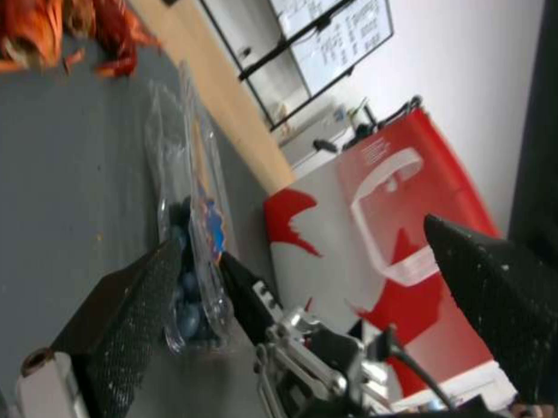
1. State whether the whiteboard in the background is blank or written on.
The whiteboard has writing on it.
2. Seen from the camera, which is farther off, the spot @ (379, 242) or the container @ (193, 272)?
The spot @ (379, 242)
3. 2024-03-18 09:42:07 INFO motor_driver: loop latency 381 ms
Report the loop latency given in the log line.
The loop latency is 381 ms.
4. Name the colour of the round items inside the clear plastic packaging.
The round items are dark blue.
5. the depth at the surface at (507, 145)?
Approx. 3.334 m
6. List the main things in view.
Clear plastic package with round blue items, red-and-white box-like object, orange-red crustacean-like objects, whiteboard, gripper
